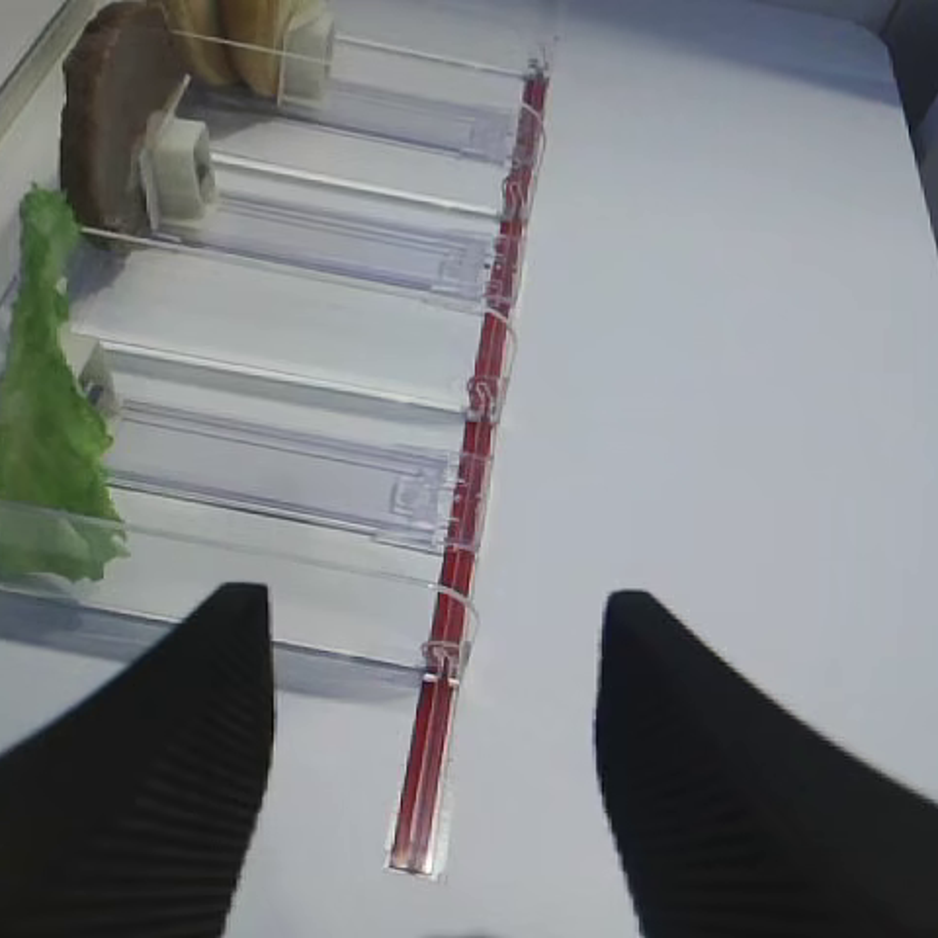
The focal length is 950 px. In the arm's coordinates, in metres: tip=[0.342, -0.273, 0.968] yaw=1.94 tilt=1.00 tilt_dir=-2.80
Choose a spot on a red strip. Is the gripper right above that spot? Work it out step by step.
Red strip: at (432, 724)
Going straight down, the gripper lands at: (421, 898)
Error right in the image: about 0.003 m
Error up in the image: about 0.047 m
Image right, in the arm's axes = (cos(yaw), sin(yaw)) = (cos(1.94), sin(1.94)) = (-0.361, 0.933)
Image up, in the arm's axes = (-sin(yaw), cos(yaw)) = (-0.933, -0.361)
Move = error right * image right + error up * image up = 0.003 * (-0.361, 0.933) + 0.047 * (-0.933, -0.361) = (-0.045, -0.014) m
New position = tip + move = (0.342, -0.273) + (-0.045, -0.014) = (0.297, -0.287) m
Length of the move = sqrt((-0.045)^2 + (-0.014)^2) = 0.047 m
Lined up (within 0.02 m)? 0.047 >= 0.02, so no
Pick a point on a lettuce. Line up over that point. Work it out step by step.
Lettuce: at (45, 444)
Going straight down, the gripper lands at: (421, 898)
Error right in the image: about -0.102 m
Error up in the image: about 0.099 m
Image right, in the arm's axes = (cos(yaw), sin(yaw)) = (cos(1.94), sin(1.94)) = (-0.361, 0.933)
Image up, in the arm's axes = (-sin(yaw), cos(yaw)) = (-0.933, -0.361)
Move = error right * image right + error up * image up = -0.102 * (-0.361, 0.933) + 0.099 * (-0.933, -0.361) = (-0.056, -0.131) m
New position = tip + move = (0.342, -0.273) + (-0.056, -0.131) = (0.286, -0.404) m
Length of the move = sqrt((-0.056)^2 + (-0.131)^2) = 0.142 m
Lined up to begin with (within 0.02 m)? 0.142 >= 0.02, so no
